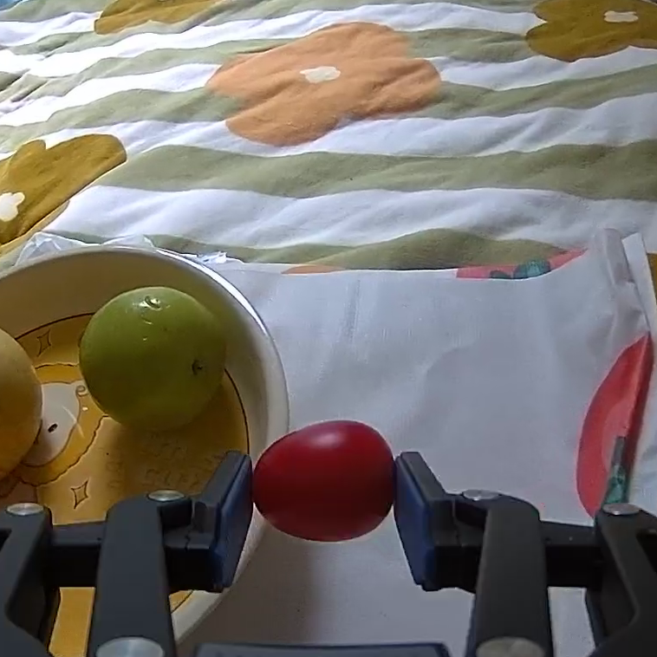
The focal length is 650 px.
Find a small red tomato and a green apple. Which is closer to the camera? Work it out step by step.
Small red tomato: at (326, 479), depth ≈ 12.7 cm
Green apple: at (152, 354), depth ≈ 21.8 cm
Compare the depths: 12.7 < 21.8
Closer to the camera: small red tomato
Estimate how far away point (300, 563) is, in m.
0.21
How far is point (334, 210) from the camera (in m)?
0.60
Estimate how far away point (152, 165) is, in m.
0.68
